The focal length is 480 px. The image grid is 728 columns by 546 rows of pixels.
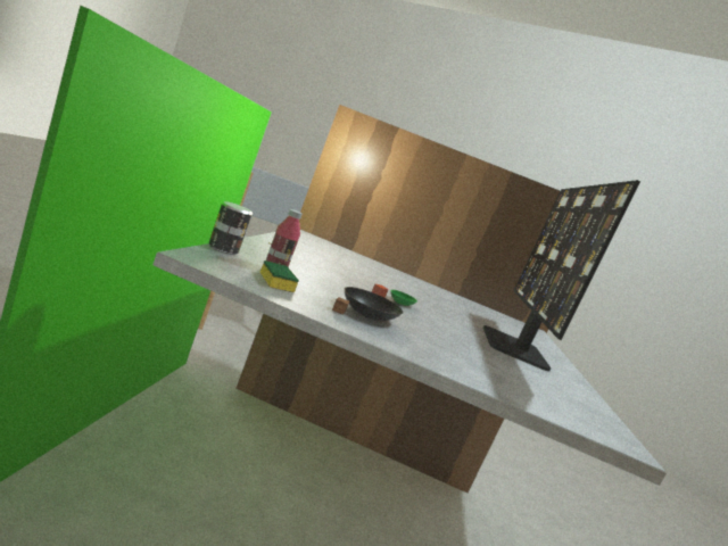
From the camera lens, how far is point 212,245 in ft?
3.681

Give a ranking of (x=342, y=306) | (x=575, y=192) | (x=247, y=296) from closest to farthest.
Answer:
(x=247, y=296)
(x=342, y=306)
(x=575, y=192)

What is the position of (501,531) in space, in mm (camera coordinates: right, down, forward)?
(515, 972, 1791)

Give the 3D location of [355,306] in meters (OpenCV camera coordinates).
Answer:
(-0.019, 0.074, 1.045)

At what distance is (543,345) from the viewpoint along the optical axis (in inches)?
60.84

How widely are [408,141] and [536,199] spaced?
1.697 ft

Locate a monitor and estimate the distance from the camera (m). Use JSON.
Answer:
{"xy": [564, 263], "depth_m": 1.194}

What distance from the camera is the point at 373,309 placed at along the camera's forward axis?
1025 millimetres

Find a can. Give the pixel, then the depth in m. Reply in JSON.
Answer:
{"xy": [230, 228], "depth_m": 1.108}

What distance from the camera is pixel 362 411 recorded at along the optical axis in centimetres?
196.9

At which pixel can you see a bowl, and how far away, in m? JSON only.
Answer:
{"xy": [373, 303], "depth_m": 1.154}

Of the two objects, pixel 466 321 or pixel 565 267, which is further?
pixel 466 321

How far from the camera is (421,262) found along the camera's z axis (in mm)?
1848

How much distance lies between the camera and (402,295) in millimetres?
1370

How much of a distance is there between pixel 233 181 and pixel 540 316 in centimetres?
119.6

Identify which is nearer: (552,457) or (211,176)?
(211,176)

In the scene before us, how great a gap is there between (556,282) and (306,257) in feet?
2.302

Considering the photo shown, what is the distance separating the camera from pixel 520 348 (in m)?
1.311

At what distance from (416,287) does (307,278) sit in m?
0.572

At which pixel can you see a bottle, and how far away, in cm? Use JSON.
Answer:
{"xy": [286, 240], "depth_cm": 109.4}

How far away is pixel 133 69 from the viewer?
1.057 m
